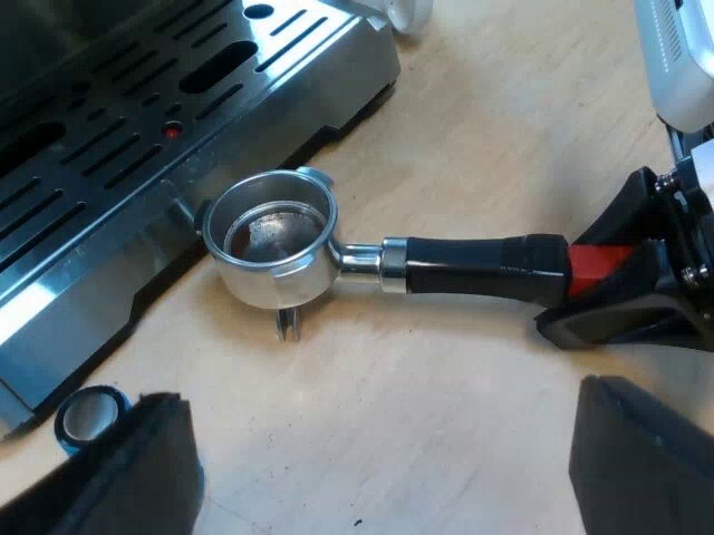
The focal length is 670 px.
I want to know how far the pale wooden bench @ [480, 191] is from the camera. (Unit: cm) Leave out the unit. 39.7
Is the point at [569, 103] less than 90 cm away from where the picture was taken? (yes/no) Yes.
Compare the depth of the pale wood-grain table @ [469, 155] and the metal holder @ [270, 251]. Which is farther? pale wood-grain table
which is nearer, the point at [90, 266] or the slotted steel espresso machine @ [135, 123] point at [90, 266]
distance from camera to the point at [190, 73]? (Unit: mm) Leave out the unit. 377
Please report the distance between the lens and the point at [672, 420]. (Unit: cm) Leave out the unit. 9.6
